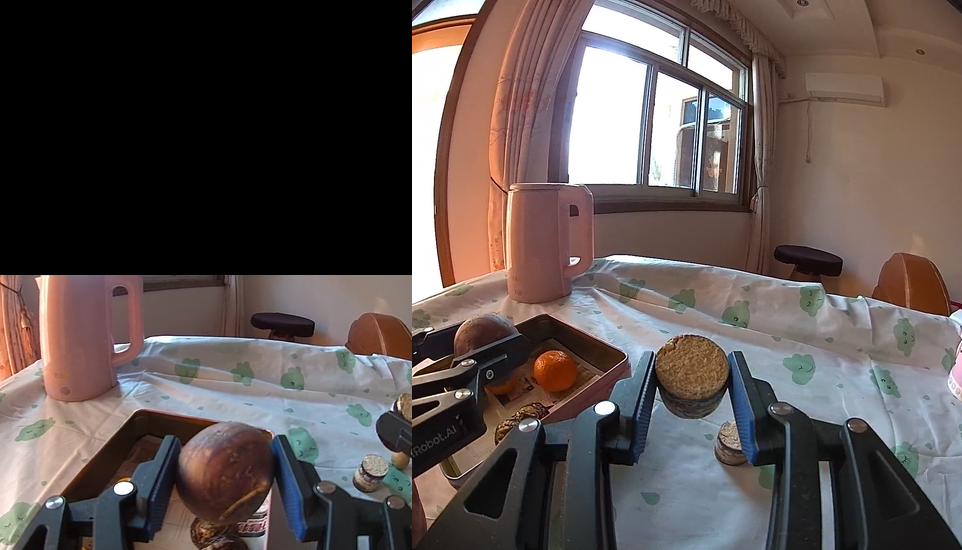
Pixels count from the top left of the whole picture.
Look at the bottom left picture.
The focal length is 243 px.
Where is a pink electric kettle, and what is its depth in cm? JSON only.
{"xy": [89, 331], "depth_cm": 32.8}
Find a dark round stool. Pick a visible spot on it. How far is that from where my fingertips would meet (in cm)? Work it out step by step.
Where the fingertips would meet: at (225, 443), depth ≈ 13.1 cm
Dark round stool: at (282, 325), depth ≈ 199.8 cm
Ahead = object depth − fingertip depth = 199.8 − 13.1 = 186.7 cm
Right of the fingertips ≈ 48.7 cm
Down from the fingertips ≈ -50.3 cm
Total distance = √(ahead² + right² + down²) = √(186.7² + 48.7² + (-50.3)²) = 199.4 cm
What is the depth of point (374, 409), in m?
0.362
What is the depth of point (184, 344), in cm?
45.5
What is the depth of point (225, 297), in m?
2.356
